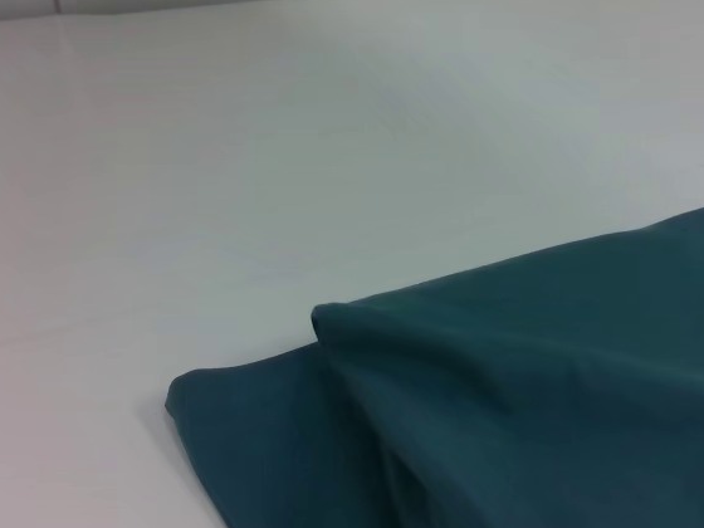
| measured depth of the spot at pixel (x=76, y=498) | 27 cm. |
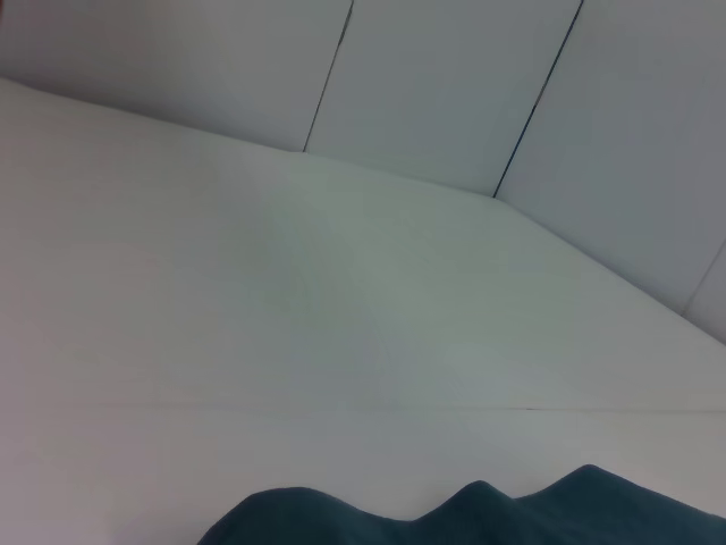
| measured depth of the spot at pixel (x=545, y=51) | 110 cm. |
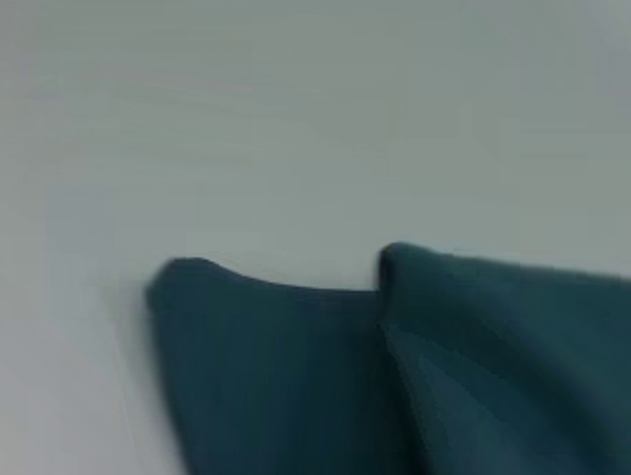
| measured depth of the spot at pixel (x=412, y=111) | 51 cm. |
